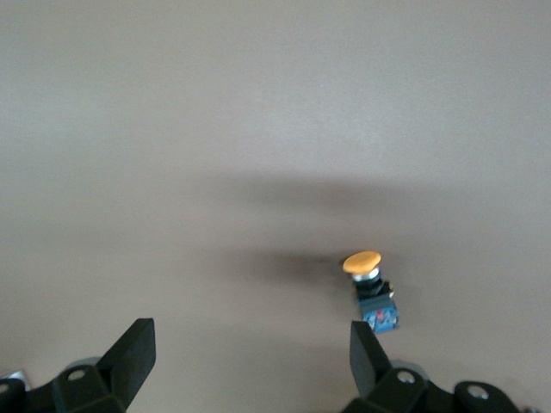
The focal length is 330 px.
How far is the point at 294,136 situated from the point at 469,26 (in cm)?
19.2

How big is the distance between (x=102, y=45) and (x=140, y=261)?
0.807 feet

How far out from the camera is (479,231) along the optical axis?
336 mm

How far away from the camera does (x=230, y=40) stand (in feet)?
1.118

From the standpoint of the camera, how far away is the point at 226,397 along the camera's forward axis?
41.0 cm

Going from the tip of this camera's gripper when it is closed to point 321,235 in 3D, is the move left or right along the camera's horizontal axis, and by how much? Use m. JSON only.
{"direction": "right", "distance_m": 0.058}

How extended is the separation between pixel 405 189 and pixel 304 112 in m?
0.131

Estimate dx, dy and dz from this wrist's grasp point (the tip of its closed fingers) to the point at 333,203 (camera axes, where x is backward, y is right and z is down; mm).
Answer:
(-189, 70, -64)

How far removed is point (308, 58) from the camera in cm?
33.3

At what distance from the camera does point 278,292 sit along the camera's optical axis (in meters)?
0.378

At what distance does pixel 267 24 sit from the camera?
33.3 cm

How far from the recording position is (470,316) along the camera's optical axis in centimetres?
35.2

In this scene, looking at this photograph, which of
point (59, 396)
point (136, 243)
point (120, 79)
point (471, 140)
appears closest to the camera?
point (59, 396)

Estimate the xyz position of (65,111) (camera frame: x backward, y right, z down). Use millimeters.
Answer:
(-380, -244, -111)

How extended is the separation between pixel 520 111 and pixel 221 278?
13.77 inches

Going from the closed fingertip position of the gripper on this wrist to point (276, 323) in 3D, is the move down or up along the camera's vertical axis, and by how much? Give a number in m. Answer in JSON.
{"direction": "down", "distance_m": 0.074}

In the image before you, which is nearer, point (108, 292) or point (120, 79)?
point (120, 79)

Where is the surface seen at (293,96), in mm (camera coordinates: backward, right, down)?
(-341, 16, -114)

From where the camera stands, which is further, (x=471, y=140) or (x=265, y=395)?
(x=265, y=395)

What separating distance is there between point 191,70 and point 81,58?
0.130 meters

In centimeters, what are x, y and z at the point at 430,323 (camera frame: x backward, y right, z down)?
(-36.0, 16.6, 12.6)

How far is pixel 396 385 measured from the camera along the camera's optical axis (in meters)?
0.101

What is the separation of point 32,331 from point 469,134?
576mm

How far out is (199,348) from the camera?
15.94 inches

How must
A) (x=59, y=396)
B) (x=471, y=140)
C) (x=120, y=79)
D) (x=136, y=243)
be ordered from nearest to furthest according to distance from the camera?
1. (x=59, y=396)
2. (x=471, y=140)
3. (x=120, y=79)
4. (x=136, y=243)

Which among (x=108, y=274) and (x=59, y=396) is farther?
(x=108, y=274)

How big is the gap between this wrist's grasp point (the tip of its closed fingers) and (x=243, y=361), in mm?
268
